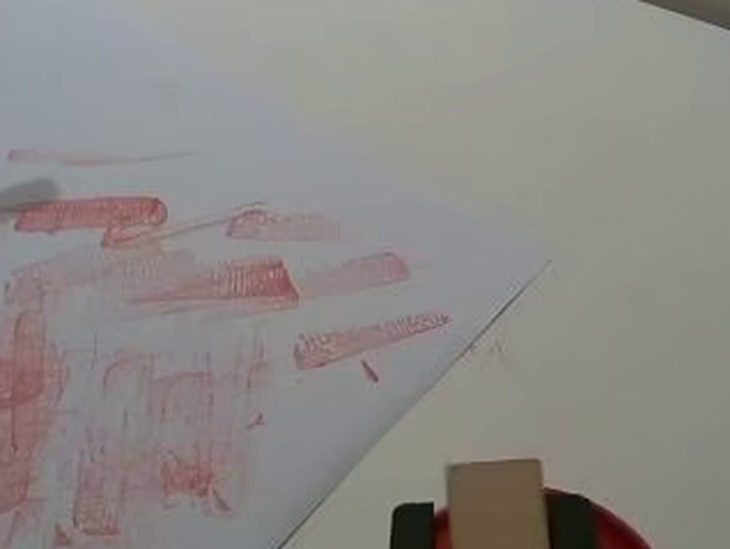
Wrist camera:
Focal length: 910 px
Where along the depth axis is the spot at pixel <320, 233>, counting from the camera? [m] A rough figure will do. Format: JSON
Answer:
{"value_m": 0.27}
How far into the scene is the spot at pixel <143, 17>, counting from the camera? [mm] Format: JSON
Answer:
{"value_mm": 334}
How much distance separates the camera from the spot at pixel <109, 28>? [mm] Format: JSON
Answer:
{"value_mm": 331}
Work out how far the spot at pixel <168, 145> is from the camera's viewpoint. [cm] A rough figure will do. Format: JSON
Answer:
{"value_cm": 29}
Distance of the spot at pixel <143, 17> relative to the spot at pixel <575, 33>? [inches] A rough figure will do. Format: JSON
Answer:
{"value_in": 6}
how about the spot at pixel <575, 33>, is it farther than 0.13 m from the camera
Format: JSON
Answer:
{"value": true}
